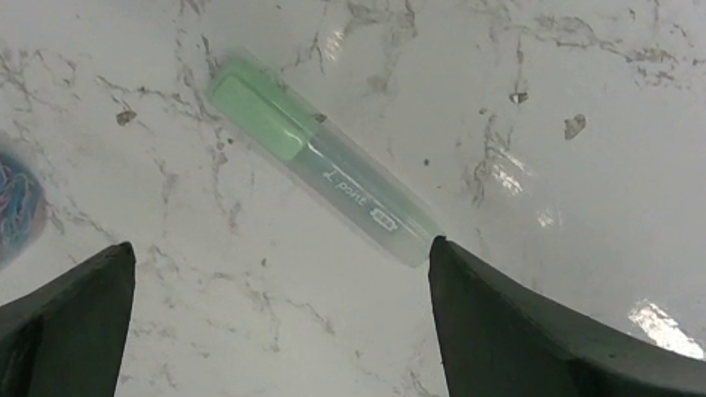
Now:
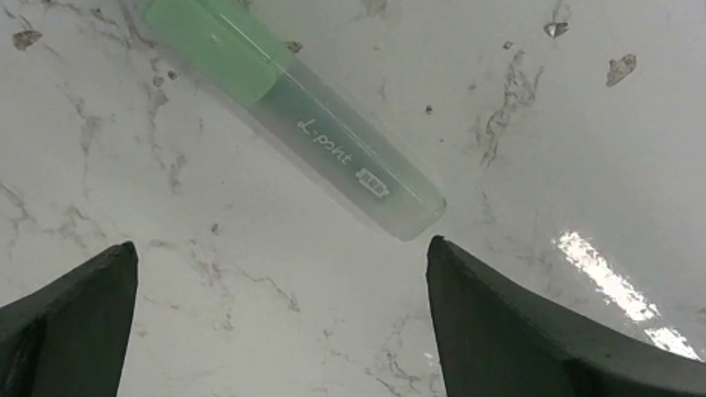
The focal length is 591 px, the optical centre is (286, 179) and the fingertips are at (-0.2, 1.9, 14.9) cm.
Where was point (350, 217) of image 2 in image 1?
[370, 250]
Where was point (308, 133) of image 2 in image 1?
[332, 181]
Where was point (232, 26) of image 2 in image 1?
[274, 103]
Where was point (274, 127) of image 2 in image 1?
[307, 178]
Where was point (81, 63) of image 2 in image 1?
[165, 134]
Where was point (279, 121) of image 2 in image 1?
[311, 173]
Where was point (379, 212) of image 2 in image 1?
[391, 244]
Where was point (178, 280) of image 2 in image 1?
[234, 306]
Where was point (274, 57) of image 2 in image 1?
[305, 125]
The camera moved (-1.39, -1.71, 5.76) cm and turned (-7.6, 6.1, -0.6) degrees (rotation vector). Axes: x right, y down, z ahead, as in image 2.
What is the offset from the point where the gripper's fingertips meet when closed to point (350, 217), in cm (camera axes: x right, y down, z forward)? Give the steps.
Same point in image 1: (370, 250)
Lens distortion: small
Corrected for the turn = (370, 250) rotated by (7.6, -6.1, 0.6) degrees = (306, 171)
Shift in y = 171 - 217 = -46 px
Pixels from centre = 171 - 179 = -8 px
Depth = (focal length * move down - pixels from centre * move ahead) / shift = (591 * (-1.71) - (-8) * 5.76) / (-46) = (-1010.61 - (-46.08)) / (-46) = -964.53 / (-46) = 21.0 cm
Right of the camera = (x - centre x) * depth / focal length = (350 - 286) * 21.0 / 591 = 2.3 cm
Down from the camera = (y - centre y) * depth / focal length = (217 - 179) * 21.0 / 591 = 1.4 cm
From the fingertips = (right, down, depth) - fingertips = (2.3, 1.4, 21.0) - (-0.2, 1.9, 14.9) = (2.5, -0.5, 6.1) cm
Is that point where the fingertips would close? no
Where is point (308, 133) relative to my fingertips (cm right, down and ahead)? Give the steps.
Same point in image 1: (332, 181)
Lens distortion: small
Corrected for the turn = (332, 181) rotated by (7.6, -6.1, 0.6) degrees = (269, 102)
Shift in x = 269 - 308 = -39 px
Pixels from centre = 269 - 286 = -17 px
Depth = (focal length * move right - pixels from centre * move ahead) / shift = (591 * (-1.39) - (-17) * 5.76) / (-39) = (-821.49 - (-97.92)) / (-39) = -723.57 / (-39) = 18.6 cm
Right of the camera = (x - centre x) * depth / focal length = (308 - 286) * 18.6 / 591 = 0.7 cm
Down from the camera = (y - centre y) * depth / focal length = (133 - 179) * 18.6 / 591 = -1.4 cm
From the fingertips = (right, down, depth) - fingertips = (0.7, -1.4, 18.6) - (-0.2, 1.9, 14.9) = (0.9, -3.3, 3.7) cm
Is that point where the fingertips would close? no
